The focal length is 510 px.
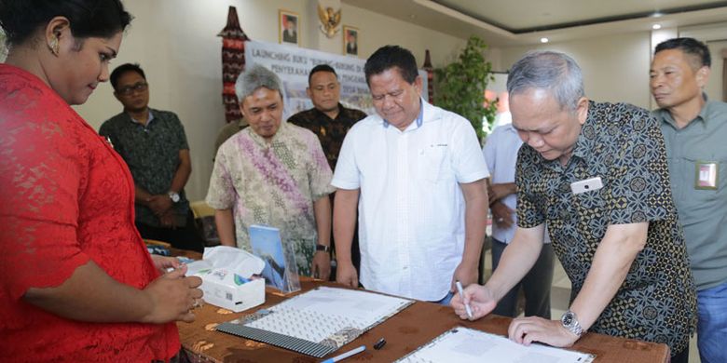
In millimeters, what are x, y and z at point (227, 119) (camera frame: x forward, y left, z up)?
(4246, 1122, 513)

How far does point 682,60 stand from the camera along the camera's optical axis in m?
1.85

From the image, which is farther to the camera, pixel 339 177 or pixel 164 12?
pixel 164 12

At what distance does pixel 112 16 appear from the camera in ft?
3.01

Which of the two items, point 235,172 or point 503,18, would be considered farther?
point 503,18

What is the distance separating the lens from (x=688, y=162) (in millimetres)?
1818

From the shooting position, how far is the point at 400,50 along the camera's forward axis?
6.19ft

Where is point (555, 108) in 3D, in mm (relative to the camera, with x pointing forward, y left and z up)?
(1171, -439, 167)

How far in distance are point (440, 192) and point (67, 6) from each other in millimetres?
1350

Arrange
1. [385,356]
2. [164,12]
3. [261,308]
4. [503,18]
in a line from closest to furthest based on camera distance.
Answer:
[385,356]
[261,308]
[164,12]
[503,18]

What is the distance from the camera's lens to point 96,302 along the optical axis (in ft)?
2.79

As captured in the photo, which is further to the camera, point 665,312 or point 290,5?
point 290,5

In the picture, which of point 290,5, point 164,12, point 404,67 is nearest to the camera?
point 404,67

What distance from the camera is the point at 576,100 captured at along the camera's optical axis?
119 centimetres

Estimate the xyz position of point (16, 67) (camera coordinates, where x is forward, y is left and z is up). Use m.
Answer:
(0.84, 0.57, 0.19)

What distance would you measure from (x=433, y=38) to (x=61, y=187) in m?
7.57

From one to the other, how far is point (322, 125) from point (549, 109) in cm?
222

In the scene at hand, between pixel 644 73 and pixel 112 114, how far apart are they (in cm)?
820

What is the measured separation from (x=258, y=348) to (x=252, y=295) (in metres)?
0.34

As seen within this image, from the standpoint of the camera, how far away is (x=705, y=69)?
6.18ft

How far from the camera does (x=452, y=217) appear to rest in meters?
1.92

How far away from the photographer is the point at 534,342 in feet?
3.88

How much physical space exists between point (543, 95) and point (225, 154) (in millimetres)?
1439
